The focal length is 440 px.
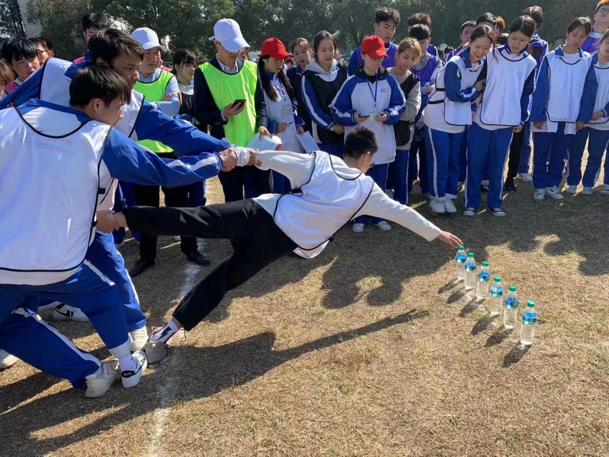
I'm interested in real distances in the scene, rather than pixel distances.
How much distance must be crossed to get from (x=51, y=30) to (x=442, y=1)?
36437 millimetres

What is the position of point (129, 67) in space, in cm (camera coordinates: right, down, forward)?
(-119, -110, 297)

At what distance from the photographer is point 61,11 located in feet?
111

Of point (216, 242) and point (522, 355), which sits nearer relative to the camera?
point (522, 355)

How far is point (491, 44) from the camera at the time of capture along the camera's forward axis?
514 cm

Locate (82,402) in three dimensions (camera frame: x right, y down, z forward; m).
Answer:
(-1.46, 1.14, 2.86)

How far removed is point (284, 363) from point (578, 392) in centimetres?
189

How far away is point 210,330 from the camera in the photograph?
3.61 metres

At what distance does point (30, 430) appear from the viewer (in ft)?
8.67

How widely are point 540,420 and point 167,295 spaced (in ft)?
10.6

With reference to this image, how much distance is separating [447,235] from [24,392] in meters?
3.23

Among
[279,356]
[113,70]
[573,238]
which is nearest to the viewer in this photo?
[113,70]

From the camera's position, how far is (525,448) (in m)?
2.34

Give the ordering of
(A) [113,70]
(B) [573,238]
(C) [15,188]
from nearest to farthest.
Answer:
(C) [15,188]
(A) [113,70]
(B) [573,238]

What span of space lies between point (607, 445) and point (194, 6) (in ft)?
142

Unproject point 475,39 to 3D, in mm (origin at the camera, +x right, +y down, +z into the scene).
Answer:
(1977, -2181, 5037)

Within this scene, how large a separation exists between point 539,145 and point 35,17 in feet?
135

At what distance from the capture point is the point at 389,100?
16.8 feet

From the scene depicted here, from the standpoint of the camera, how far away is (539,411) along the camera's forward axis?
8.44ft

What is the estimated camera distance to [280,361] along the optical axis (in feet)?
10.4

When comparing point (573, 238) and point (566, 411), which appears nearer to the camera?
point (566, 411)

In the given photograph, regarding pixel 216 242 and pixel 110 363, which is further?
pixel 216 242

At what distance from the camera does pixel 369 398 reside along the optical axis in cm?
275
